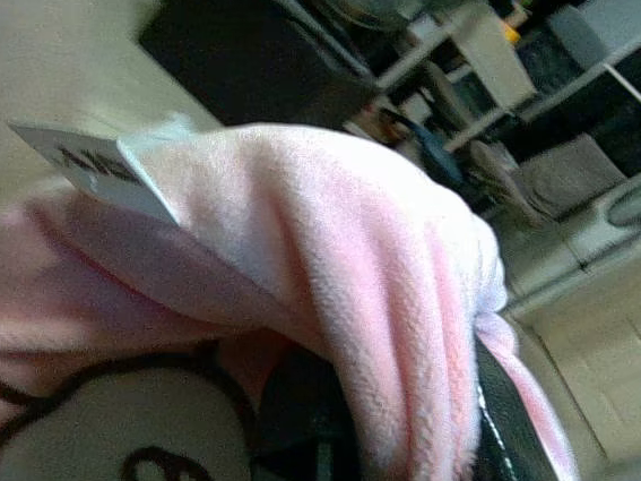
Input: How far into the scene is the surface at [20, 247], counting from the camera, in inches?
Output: 3.4 in, roughly.
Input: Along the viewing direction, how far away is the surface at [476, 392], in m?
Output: I'd say 0.062 m.
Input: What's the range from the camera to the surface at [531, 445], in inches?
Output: The surface at [531, 445] sits about 2.5 in away.
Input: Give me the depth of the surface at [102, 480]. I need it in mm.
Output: About 93 mm.
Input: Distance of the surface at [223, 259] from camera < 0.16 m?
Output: yes
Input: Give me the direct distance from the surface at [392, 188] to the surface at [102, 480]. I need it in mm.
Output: 82 mm
